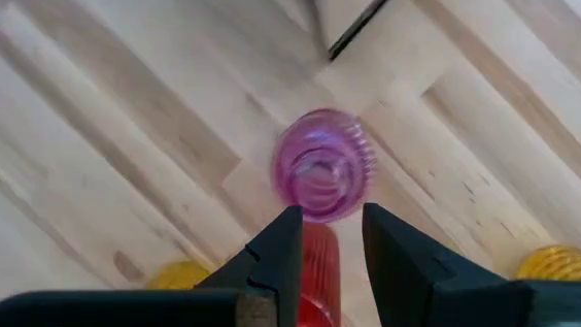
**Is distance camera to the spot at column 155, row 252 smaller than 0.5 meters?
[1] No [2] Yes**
2

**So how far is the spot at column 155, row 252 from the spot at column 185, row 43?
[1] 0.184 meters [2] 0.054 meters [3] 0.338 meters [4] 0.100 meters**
1

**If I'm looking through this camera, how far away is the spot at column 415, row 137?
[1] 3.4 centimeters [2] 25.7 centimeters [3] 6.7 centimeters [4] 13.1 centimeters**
2

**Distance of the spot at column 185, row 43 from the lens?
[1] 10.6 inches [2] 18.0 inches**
1

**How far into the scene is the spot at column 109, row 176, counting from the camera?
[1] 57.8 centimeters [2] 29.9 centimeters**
2

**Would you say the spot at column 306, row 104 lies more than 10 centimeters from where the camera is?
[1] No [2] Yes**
2

